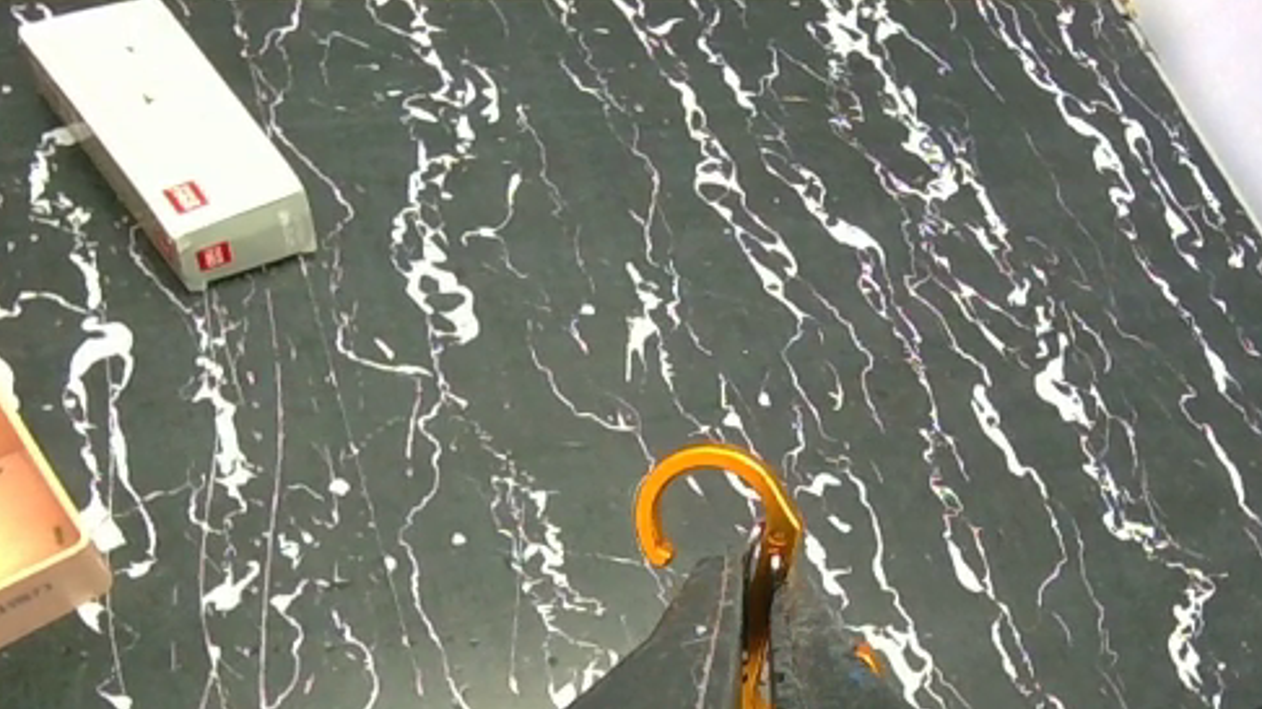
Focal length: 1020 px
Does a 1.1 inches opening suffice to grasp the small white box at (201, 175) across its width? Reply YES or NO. NO
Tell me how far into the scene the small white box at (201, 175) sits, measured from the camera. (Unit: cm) 38.4 centimetres
